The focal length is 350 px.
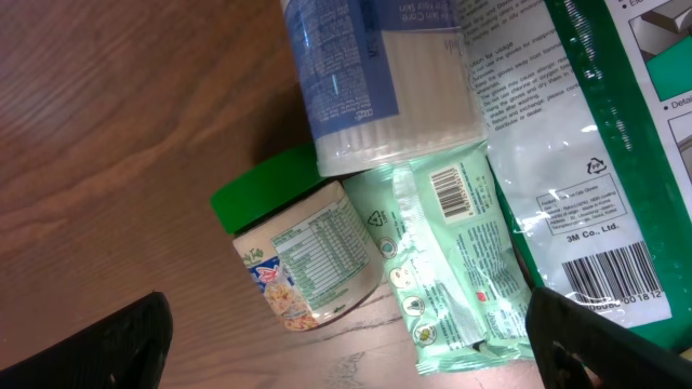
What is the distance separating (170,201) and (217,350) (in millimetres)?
123

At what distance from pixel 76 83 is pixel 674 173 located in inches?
14.47

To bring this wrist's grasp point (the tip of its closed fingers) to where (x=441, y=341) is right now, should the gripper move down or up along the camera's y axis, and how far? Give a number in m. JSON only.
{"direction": "down", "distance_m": 0.051}

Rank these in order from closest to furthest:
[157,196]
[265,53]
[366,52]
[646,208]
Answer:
[366,52], [646,208], [265,53], [157,196]

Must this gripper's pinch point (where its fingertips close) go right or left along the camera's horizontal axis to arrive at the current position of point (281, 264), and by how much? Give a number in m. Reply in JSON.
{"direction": "left", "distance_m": 0.029}

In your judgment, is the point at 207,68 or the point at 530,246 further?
the point at 207,68

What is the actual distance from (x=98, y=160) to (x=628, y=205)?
1.114 ft

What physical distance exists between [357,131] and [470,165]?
0.255ft

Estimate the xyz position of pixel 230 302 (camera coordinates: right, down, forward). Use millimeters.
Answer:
(-84, 82, 262)

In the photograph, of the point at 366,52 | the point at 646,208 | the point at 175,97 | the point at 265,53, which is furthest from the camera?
the point at 175,97

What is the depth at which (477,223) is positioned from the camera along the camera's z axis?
0.182 meters

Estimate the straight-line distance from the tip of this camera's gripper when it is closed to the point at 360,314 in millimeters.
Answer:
150

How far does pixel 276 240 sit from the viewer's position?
0.164 meters

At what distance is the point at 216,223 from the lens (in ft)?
0.821

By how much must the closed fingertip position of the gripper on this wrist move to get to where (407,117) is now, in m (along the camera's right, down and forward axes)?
(0.024, -0.063, 0.034)

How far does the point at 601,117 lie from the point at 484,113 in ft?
0.167

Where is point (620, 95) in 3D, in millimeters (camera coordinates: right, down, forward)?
(125, -44, 157)

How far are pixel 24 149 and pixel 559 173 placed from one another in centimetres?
38.3

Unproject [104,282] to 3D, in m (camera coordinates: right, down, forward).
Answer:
(-0.199, 0.075, 0.290)

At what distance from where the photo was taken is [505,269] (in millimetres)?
184

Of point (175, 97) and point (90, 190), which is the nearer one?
point (175, 97)

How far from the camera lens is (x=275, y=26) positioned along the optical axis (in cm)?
21.1

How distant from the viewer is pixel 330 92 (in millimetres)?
136

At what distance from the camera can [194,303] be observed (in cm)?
27.1

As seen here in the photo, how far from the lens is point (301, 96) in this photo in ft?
0.709

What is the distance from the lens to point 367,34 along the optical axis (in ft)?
0.414
